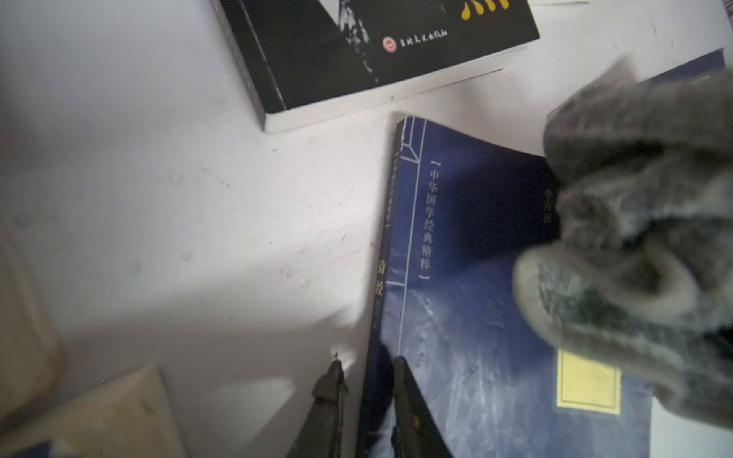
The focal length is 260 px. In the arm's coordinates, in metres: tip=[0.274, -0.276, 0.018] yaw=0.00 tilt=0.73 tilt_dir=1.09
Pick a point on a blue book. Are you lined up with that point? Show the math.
Blue book: at (517, 399)
Where the gripper would land if lowered vertically: (364, 370)
Error right in the image ≈ 0.067 m
Error up in the image ≈ -0.016 m
Image right, in the arm's axes = (cos(yaw), sin(yaw)) = (cos(0.00), sin(0.00)) = (1.000, 0.000)
Image up, in the arm's axes = (-sin(yaw), cos(yaw)) = (0.000, 1.000)
Move = error right * image right + error up * image up = 0.067 * (1.000, 0.000) + (-0.016) * (0.000, 1.000) = (0.067, -0.016) m
Goal = tip + move = (0.274, -0.276) + (0.067, -0.016) = (0.341, -0.292) m
Distance to move = sqrt(0.067^2 + (-0.016)^2) = 0.069 m
Lined up (within 0.02 m)? 0.069 >= 0.02, so no
